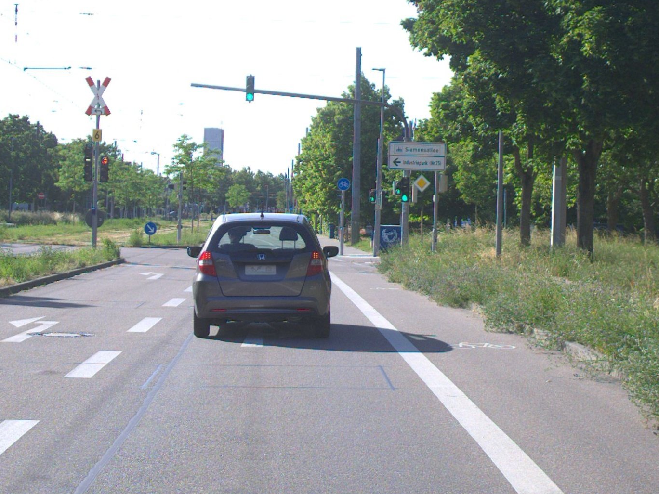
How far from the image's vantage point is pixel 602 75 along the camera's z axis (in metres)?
31.6

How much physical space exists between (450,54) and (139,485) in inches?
1496

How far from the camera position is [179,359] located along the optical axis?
669 inches

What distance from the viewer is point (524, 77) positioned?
34380mm

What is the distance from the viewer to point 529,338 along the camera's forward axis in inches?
807

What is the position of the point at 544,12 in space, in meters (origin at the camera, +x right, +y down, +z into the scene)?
(4.47, -4.85, 34.41)

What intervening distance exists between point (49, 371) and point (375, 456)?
5.71m

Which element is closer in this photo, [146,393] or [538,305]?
[146,393]

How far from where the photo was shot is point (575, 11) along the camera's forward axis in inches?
1267

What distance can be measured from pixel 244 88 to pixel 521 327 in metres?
32.7

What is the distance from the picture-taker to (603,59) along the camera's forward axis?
31.8 metres

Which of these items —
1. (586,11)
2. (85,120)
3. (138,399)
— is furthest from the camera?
(85,120)

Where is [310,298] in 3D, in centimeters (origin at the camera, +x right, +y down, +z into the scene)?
(-21, 59, 1897)

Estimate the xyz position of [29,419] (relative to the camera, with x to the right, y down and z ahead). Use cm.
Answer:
(-216, 124, 1187)

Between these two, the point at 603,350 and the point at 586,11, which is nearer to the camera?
the point at 603,350

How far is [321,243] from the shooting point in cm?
1913

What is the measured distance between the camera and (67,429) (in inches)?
448

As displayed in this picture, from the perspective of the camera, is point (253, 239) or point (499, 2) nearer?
point (253, 239)

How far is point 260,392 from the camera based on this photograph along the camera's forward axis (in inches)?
545

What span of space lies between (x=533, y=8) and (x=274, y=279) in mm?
20834

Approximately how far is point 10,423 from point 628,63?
70.4ft

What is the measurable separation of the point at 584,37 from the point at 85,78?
23210 mm

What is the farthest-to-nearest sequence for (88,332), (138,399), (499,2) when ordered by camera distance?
(499,2), (88,332), (138,399)
